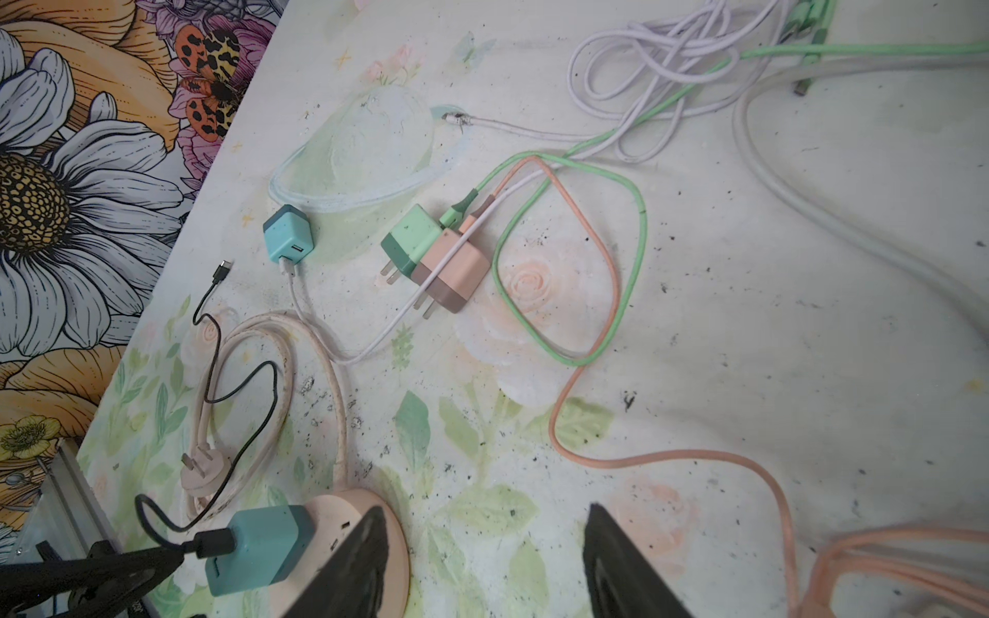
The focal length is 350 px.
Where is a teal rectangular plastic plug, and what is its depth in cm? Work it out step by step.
Location: (273, 531)
Edge pixels: (251, 509), (267, 585)
Span in the image = √((267 − 251)² + (585 − 509)²) = 78 px
True span ≈ 4.7 cm
Depth = focal length × true span ÷ span in the image = 350 × 4.7 ÷ 78 = 21.1 cm
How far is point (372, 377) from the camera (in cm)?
28.6
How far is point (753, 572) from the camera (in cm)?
16.3
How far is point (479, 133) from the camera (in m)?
0.301
